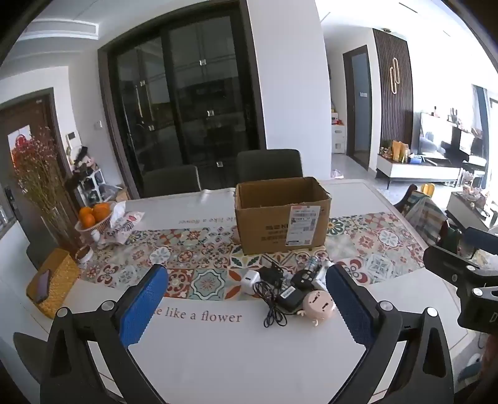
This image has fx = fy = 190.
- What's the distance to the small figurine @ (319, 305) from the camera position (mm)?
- 330 mm.
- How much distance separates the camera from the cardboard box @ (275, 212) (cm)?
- I'd say 44.6 cm.
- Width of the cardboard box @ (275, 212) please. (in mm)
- roughly 231 mm
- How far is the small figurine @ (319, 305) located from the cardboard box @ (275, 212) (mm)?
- Roughly 231 mm.
